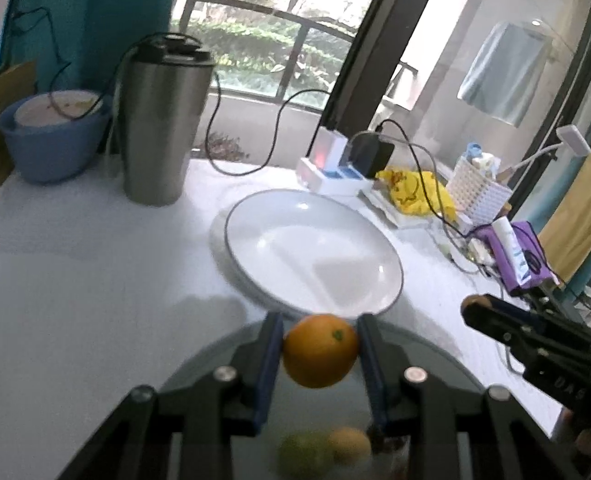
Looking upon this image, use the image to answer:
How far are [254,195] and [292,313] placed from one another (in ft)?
0.462

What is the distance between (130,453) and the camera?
0.045m

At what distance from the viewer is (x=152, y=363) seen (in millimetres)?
155

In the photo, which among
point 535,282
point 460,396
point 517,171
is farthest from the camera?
point 517,171

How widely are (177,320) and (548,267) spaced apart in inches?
25.39

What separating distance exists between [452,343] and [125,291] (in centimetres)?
31.0

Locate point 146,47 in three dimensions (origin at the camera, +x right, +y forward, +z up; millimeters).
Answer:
(-133, 177, 167)

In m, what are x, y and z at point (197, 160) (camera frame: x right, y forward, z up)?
(-0.141, 0.375, 0.113)

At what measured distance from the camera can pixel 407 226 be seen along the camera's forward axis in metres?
0.395

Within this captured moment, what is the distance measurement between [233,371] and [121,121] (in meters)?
0.247

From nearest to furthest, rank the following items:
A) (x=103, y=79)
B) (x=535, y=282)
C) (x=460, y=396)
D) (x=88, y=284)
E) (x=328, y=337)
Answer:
(x=460, y=396) → (x=328, y=337) → (x=88, y=284) → (x=103, y=79) → (x=535, y=282)

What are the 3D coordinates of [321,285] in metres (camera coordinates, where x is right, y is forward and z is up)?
(0.024, 0.257, -0.042)

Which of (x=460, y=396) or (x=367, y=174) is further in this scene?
(x=367, y=174)

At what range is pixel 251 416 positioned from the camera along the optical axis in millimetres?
66

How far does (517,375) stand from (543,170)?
38.03 inches

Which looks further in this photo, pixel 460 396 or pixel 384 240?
pixel 384 240

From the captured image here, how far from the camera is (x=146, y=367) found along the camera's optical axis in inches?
5.93

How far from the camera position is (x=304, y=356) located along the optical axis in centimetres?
10.4

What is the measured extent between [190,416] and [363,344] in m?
0.068

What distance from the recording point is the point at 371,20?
370mm

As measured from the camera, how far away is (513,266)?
361mm

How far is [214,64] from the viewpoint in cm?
21.6

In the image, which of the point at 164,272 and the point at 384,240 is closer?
the point at 164,272
